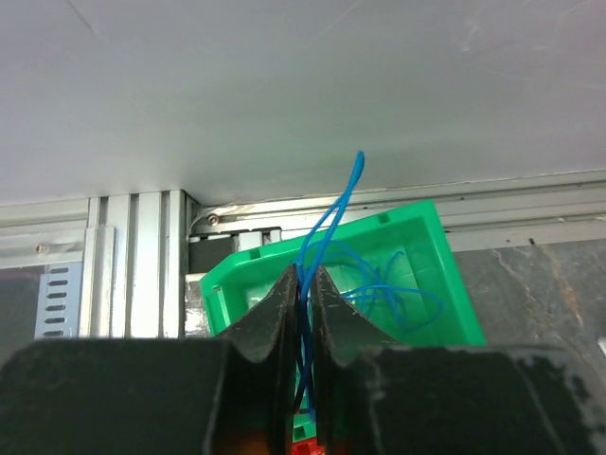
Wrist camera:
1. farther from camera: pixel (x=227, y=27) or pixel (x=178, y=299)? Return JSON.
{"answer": "pixel (x=178, y=299)"}
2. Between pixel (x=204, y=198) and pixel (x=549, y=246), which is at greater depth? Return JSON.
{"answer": "pixel (x=204, y=198)"}
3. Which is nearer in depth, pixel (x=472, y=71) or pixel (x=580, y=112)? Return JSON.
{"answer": "pixel (x=472, y=71)"}
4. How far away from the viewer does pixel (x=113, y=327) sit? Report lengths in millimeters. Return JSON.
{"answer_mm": 315}
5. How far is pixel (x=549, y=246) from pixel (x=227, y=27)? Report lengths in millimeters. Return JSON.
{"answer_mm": 300}
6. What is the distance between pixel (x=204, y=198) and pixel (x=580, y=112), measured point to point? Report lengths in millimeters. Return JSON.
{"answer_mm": 316}
